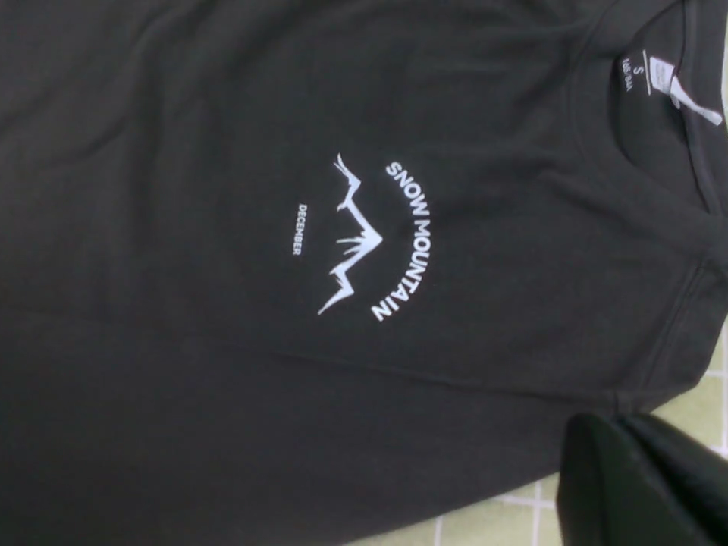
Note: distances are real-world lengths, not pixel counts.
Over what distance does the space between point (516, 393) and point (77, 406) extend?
0.222m

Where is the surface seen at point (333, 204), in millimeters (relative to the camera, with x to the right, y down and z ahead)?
(-17, -38, 378)

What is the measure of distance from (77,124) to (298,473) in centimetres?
22.3

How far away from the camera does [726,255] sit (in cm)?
37.5

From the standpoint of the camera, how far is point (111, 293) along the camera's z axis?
0.357 metres

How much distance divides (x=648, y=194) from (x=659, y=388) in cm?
10.7

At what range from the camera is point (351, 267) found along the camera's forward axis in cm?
36.9

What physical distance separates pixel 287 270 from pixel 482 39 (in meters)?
0.182

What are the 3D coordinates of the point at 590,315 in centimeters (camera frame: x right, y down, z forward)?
(12.2, 2.3, 36.9)

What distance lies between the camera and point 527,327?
0.366 metres

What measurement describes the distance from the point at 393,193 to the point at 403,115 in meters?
0.048

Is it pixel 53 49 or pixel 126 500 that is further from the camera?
pixel 53 49

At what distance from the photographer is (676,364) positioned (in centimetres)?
36.4

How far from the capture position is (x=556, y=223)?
382 millimetres

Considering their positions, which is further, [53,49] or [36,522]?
[53,49]

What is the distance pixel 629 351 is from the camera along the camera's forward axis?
0.365 meters

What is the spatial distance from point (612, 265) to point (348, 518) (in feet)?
0.637

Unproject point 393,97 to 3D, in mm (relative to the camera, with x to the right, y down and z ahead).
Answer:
(17, -101, 398)

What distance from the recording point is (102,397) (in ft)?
1.128

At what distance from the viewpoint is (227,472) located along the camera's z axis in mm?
338
